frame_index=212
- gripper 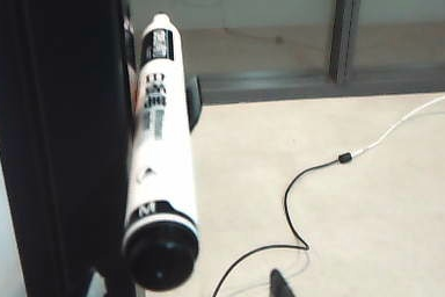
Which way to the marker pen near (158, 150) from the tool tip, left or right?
left

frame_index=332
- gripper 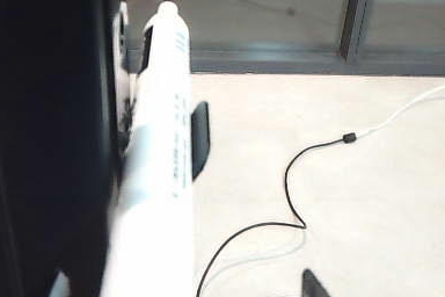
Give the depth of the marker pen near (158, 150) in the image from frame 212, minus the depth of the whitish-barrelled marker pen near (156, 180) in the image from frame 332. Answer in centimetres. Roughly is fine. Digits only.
2

